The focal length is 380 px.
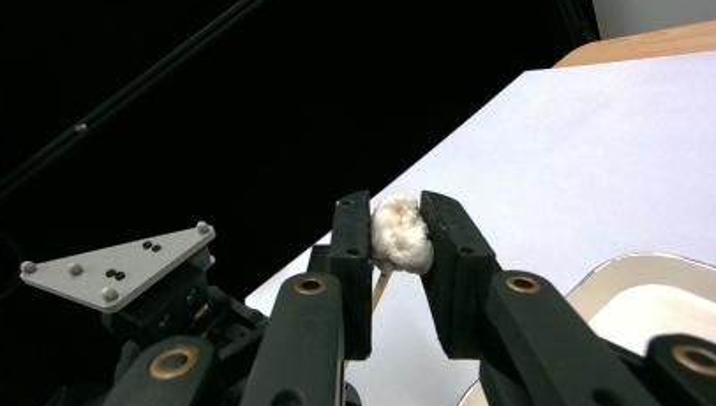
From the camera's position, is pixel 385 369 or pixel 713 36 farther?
pixel 713 36

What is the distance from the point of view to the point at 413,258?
88mm

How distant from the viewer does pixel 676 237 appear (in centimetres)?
21.7

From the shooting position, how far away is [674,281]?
0.191 metres

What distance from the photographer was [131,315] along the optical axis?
6.85 inches

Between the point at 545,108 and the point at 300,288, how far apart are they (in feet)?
1.436

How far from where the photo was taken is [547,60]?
1316mm

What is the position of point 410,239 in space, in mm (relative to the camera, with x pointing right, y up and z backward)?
(12, -8, -90)

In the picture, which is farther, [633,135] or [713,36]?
[713,36]

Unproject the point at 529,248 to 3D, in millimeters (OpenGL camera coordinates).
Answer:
(127, -33, -280)

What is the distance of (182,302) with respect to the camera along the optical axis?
0.196 metres

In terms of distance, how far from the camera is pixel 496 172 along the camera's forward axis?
1.275 feet

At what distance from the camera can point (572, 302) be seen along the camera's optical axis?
20.7 cm

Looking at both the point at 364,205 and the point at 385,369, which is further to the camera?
the point at 385,369

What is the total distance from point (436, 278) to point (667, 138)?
0.294 meters

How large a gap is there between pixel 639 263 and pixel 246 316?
217 millimetres

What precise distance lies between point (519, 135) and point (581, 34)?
1011 mm
